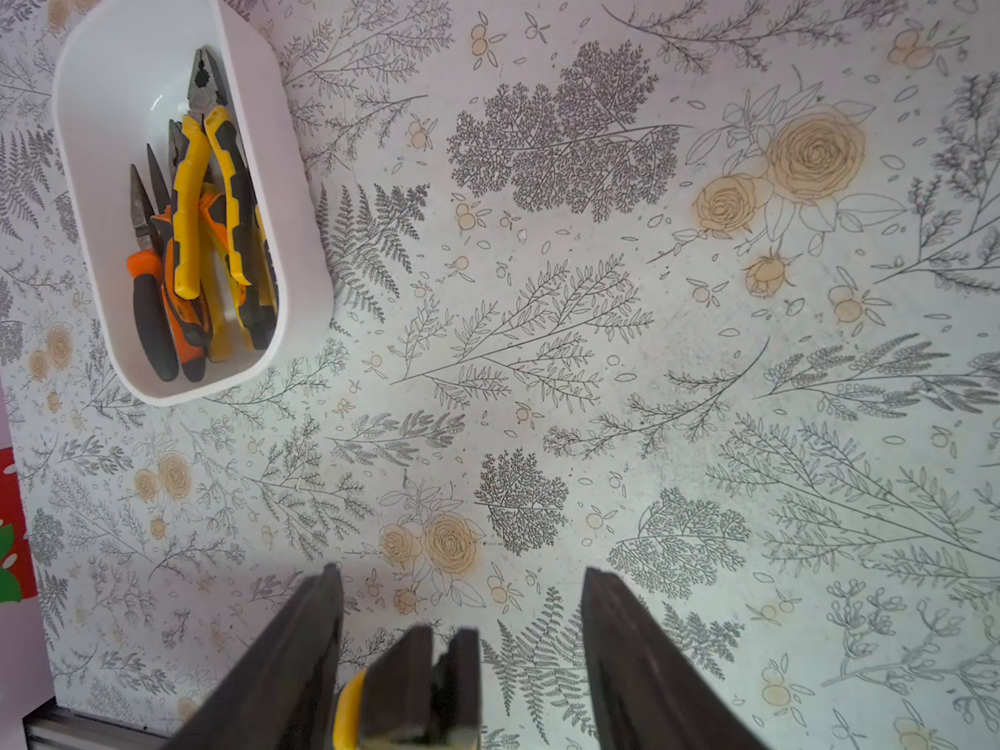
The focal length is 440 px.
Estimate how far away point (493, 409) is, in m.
0.28
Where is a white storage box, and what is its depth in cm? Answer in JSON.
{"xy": [121, 79], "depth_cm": 33.1}
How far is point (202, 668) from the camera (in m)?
0.40
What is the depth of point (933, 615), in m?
0.21
